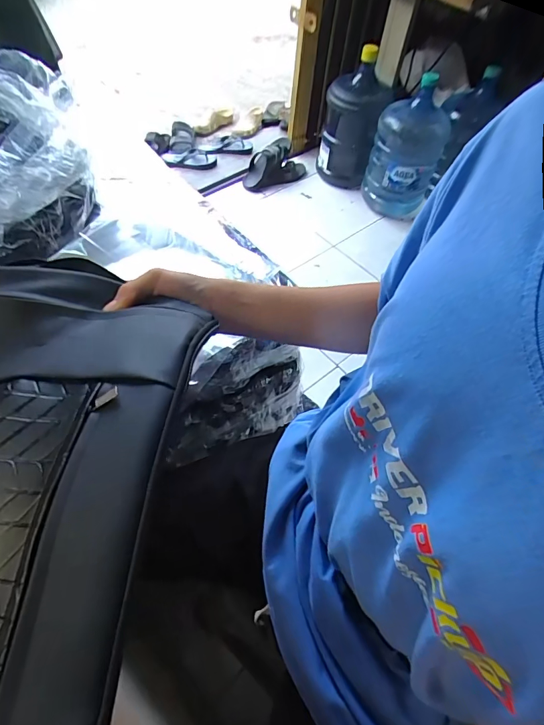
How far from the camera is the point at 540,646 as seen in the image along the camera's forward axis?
6.75 inches

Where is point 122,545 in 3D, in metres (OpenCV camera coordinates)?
(-0.083, 0.102, 0.231)

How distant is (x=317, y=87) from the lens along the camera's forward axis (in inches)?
67.62

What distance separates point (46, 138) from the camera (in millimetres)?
634

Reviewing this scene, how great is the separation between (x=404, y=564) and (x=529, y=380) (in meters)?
0.133

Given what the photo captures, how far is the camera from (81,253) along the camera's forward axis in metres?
0.662

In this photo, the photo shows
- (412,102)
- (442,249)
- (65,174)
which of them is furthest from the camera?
(412,102)

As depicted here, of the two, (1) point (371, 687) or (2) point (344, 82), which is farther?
(2) point (344, 82)

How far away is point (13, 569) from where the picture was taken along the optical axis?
23.7 cm

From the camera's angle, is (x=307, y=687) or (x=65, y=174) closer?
(x=307, y=687)

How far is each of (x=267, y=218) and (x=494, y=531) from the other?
1.645 metres

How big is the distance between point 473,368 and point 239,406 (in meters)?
0.512

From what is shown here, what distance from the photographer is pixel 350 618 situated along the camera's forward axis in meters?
0.358

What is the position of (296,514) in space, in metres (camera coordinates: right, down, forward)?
(0.026, 0.160, 0.436)

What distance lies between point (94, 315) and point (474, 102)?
66.64 inches

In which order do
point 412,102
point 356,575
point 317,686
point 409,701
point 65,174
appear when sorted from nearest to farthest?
point 356,575 → point 409,701 → point 317,686 → point 65,174 → point 412,102

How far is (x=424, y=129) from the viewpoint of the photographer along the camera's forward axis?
149.1 centimetres

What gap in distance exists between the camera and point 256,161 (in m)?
1.841

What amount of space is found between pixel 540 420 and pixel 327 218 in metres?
1.630

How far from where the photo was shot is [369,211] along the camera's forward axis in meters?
1.728

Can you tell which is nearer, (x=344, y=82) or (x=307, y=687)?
(x=307, y=687)

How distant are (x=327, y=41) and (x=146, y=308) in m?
1.699

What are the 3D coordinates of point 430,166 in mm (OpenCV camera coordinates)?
(597, -738, 1565)
